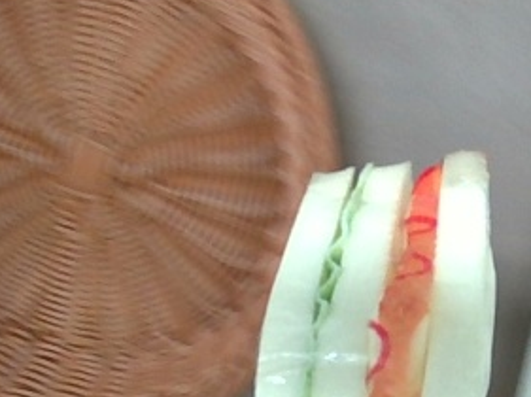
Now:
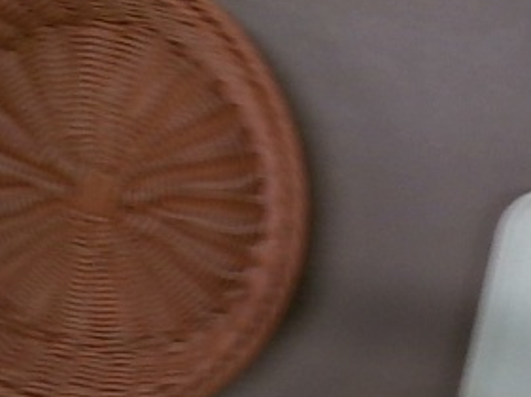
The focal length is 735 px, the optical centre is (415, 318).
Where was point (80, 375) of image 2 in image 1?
[68, 381]
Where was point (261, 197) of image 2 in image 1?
[282, 172]
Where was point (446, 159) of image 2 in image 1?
[503, 128]
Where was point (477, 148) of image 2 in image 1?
out of view
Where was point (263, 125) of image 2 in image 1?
[286, 80]
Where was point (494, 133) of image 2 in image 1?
out of view
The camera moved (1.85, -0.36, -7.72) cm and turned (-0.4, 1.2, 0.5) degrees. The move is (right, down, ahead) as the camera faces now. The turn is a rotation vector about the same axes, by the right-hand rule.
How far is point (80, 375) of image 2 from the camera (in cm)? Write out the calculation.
Match in image 1: (68, 381)
Lens distortion: small
Without the rotation = (68, 381) rotated by (0.4, -1.2, -0.5) degrees = (50, 380)
Parallax in x = 50 - 80 = -30 px
Pixels from centre = 50 - 415 = -365 px
Depth = (focal length * move right - pixels from centre * move ahead) / parallax = (735 * 1.85 - (-365) * (-7.72)) / (-30) = (1359.75 - 2817.8) / (-30) = -1458.05 / (-30) = 48.6 cm
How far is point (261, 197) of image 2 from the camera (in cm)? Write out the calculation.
Match in image 1: (282, 172)
Lens distortion: small
Without the rotation = (282, 172) rotated by (0.4, -1.2, -0.5) degrees = (265, 167)
Parallax in y = 167 - 197 = -30 px
Pixels from centre = 167 - 318 = -151 px
Depth = (focal length * move down - pixels from centre * move ahead) / parallax = (735 * (-0.36) - (-151) * (-7.72)) / (-30) = (-264.6 - 1165.72) / (-30) = -1430.32 / (-30) = 47.7 cm
